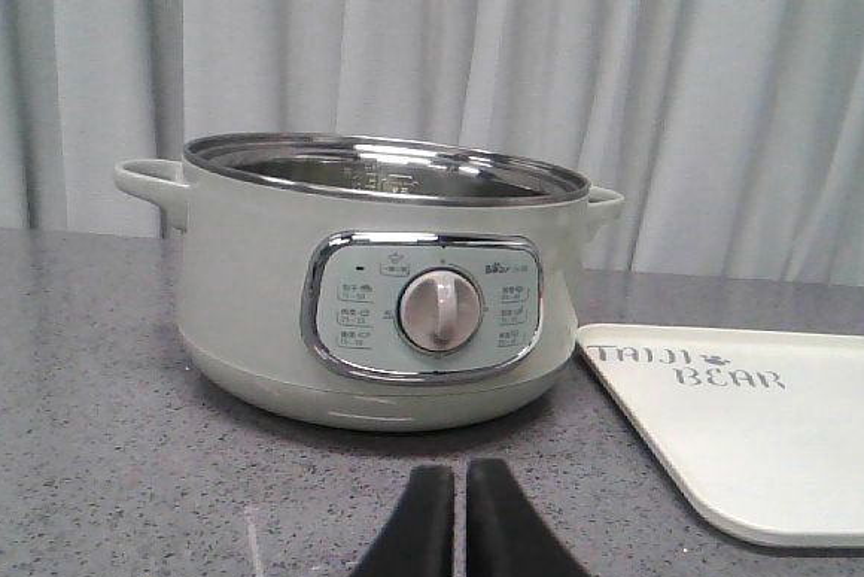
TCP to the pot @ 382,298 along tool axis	22.4 centimetres
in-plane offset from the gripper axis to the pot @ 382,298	left 3.0 centimetres and down 4.3 centimetres
